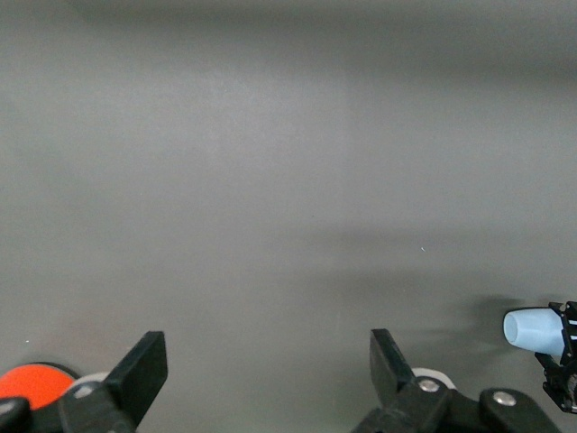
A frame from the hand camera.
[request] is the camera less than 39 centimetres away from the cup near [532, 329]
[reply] no
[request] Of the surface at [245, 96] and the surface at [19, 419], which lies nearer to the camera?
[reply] the surface at [19, 419]
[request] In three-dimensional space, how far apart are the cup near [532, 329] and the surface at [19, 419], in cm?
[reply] around 59.7 centimetres
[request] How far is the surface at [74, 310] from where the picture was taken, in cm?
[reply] around 62.1 centimetres
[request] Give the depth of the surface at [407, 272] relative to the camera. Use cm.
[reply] around 58.9 centimetres
